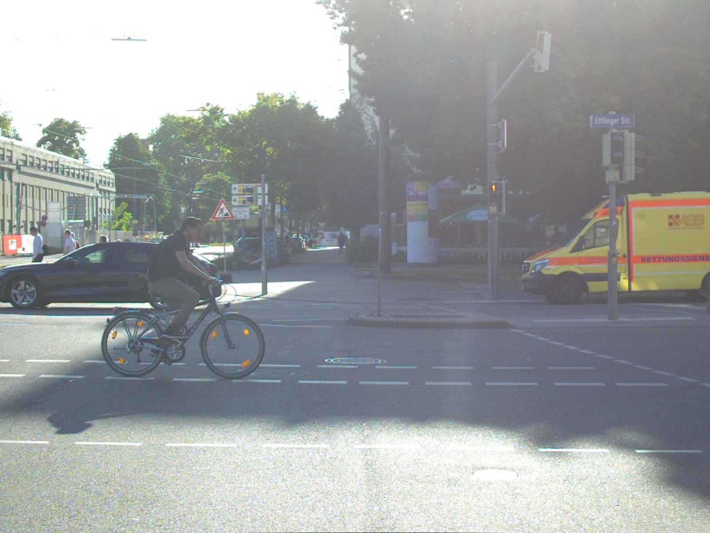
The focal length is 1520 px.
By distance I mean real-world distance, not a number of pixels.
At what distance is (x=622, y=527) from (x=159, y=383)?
8474 mm

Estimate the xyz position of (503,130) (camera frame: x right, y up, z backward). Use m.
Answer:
(3.97, 3.59, -40.50)

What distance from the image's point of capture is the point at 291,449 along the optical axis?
11.3 meters

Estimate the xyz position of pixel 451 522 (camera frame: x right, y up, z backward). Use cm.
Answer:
(55, -144, -864)

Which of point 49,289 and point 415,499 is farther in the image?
point 49,289

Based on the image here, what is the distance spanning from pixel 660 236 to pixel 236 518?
29.9m

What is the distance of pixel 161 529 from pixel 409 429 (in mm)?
4661

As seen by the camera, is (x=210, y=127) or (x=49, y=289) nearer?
(x=49, y=289)

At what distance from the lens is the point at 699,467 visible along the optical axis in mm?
10829

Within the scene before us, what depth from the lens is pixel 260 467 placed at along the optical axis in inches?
414

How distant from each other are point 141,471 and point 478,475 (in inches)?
89.3

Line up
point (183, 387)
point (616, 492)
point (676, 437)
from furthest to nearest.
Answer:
1. point (183, 387)
2. point (676, 437)
3. point (616, 492)

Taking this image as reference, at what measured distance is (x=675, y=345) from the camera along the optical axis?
21.2 meters

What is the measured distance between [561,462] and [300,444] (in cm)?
202

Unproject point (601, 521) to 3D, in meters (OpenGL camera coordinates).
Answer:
(1.42, -1.45, -8.74)

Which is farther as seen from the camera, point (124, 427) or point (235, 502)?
point (124, 427)

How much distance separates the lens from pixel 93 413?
1346 centimetres

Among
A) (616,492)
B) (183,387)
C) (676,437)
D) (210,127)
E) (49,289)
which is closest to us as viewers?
(616,492)

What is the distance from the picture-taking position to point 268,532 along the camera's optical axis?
8.19m

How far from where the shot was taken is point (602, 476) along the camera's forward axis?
406 inches

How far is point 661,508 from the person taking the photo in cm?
915

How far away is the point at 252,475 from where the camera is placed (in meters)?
10.1

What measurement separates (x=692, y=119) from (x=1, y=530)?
3667 cm
